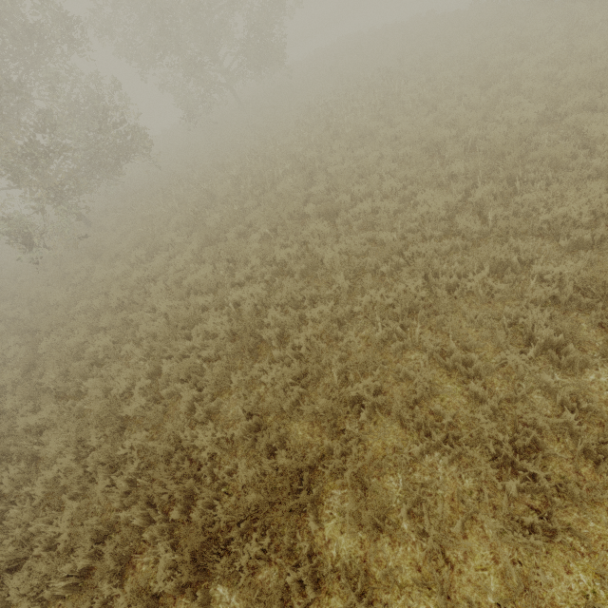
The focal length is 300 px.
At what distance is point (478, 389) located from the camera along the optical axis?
13.3 feet

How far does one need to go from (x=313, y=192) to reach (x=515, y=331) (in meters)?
7.52

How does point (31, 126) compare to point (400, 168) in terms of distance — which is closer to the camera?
point (400, 168)

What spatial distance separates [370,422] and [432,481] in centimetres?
109

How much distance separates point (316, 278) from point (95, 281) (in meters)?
9.00

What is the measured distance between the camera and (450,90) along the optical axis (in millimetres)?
11234

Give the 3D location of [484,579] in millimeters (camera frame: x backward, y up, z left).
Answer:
(-3094, -2799, -1832)

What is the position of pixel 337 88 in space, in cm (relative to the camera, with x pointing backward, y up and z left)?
(-1625, 1150, -180)

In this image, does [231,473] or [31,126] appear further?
[31,126]

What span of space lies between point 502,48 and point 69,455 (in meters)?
17.6

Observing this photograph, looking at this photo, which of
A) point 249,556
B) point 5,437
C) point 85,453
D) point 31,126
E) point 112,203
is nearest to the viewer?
point 249,556

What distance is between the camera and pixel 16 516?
5.43 meters

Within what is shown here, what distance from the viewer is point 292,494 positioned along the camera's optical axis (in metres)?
4.09

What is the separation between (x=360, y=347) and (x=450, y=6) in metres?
30.7

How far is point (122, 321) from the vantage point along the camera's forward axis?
8508 mm

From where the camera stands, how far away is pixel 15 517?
17.8 ft

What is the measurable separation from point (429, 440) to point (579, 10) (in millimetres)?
16466

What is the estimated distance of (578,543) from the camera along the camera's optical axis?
119 inches

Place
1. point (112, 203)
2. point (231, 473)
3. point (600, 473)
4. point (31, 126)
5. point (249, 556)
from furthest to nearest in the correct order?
point (112, 203) → point (31, 126) → point (231, 473) → point (249, 556) → point (600, 473)

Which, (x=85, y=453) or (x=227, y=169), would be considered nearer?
(x=85, y=453)

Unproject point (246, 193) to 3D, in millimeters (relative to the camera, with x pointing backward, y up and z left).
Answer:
(-11438, 4164, 2162)

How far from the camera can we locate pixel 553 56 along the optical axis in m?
9.61

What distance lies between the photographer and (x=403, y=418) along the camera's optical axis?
4219 millimetres
